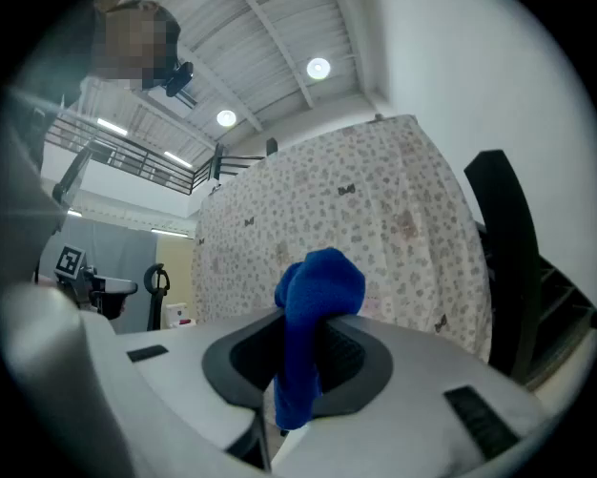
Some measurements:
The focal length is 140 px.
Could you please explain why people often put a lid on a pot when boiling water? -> A lid traps heat and steam, so the water boils faster.
how far apart pixel (343, 171) and pixel (341, 335)
I need it in cm. Digits only. -> 76.1
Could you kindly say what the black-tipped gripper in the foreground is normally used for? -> Grasping and holding objects
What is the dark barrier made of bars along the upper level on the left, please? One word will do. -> Railing
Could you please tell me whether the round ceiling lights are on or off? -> Switched on
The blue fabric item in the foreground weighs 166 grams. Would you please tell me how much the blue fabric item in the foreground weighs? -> The blue fabric item weighs 166 grams.
